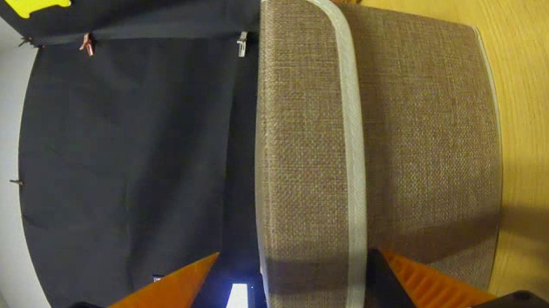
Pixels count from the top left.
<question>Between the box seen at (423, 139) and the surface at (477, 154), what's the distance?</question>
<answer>About 0.053 m.</answer>
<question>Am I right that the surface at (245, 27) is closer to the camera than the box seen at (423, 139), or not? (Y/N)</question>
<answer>N.</answer>
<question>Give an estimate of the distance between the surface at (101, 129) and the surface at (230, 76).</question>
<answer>About 0.551 m.</answer>
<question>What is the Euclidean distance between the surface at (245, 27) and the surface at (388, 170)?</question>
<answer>About 1.014 m.</answer>
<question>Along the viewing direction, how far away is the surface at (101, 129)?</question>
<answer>About 0.952 m.</answer>
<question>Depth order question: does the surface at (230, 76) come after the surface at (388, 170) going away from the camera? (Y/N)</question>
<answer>Y.</answer>
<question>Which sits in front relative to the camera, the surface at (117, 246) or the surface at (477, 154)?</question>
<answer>The surface at (477, 154).</answer>
